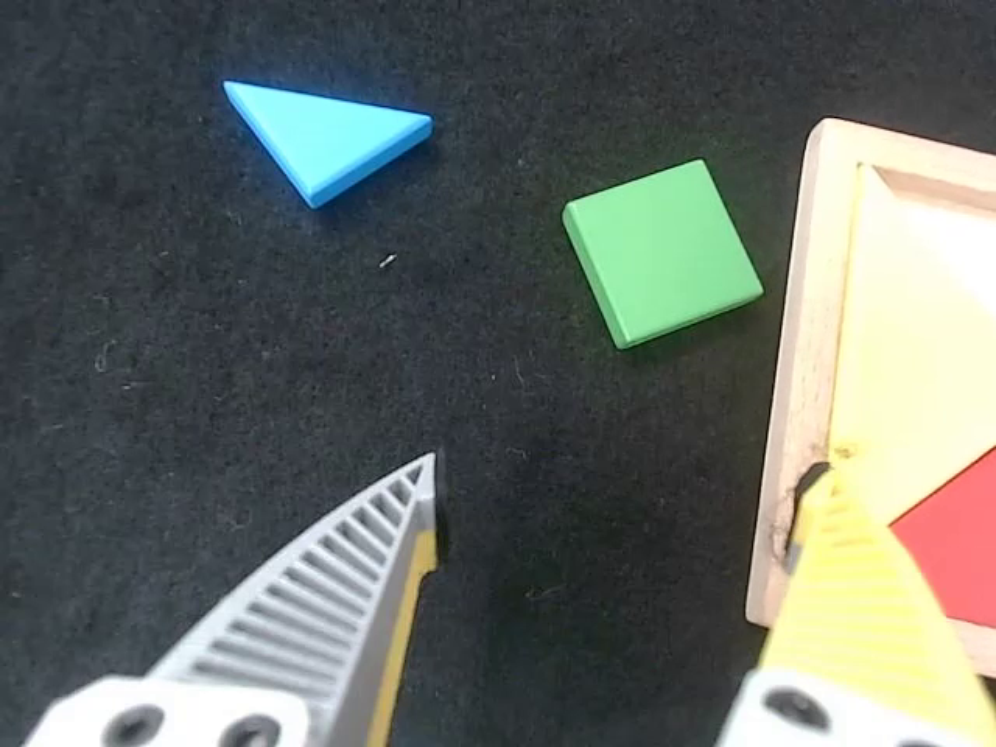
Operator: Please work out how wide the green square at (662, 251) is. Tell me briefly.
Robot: It measures about 1.4 in.
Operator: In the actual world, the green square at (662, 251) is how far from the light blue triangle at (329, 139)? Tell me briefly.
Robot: They're about 3.1 in apart.
